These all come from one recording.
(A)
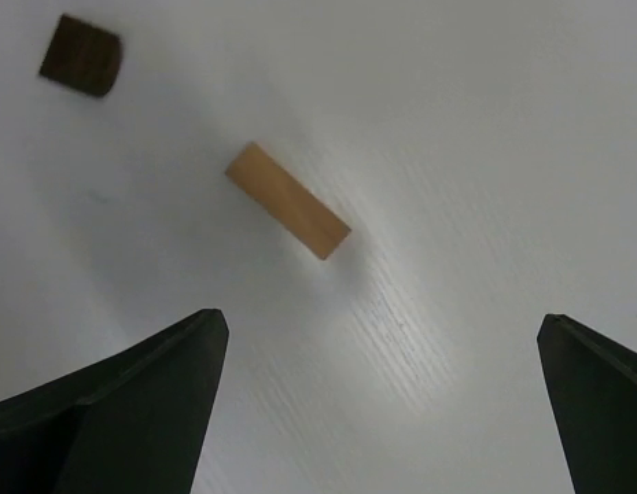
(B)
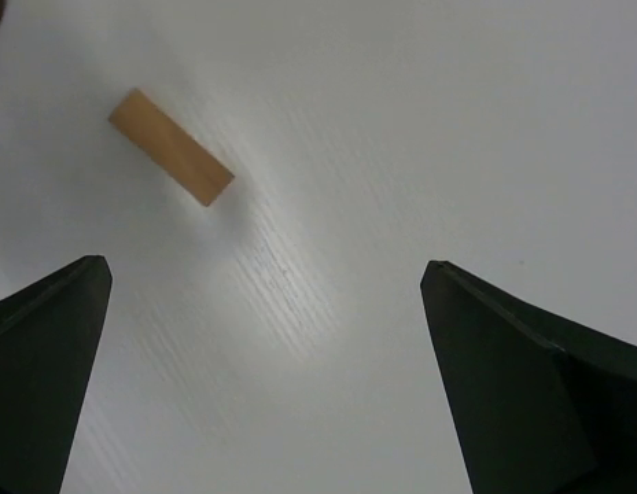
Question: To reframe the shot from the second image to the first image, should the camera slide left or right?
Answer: left

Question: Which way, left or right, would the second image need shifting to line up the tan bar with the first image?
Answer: right

